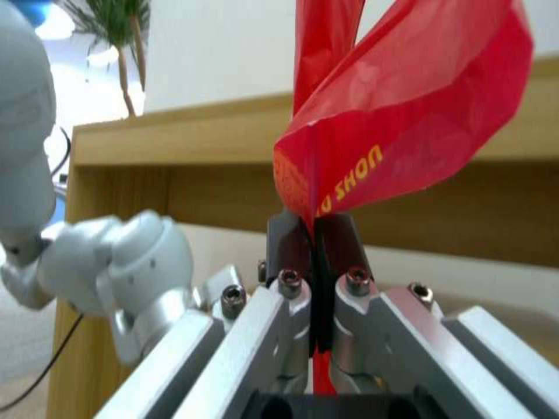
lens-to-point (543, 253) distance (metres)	0.547
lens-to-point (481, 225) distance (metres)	0.595
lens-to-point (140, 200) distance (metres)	0.992
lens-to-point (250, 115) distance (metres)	0.534
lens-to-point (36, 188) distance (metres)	0.394
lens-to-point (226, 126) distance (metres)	0.560
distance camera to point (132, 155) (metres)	0.719
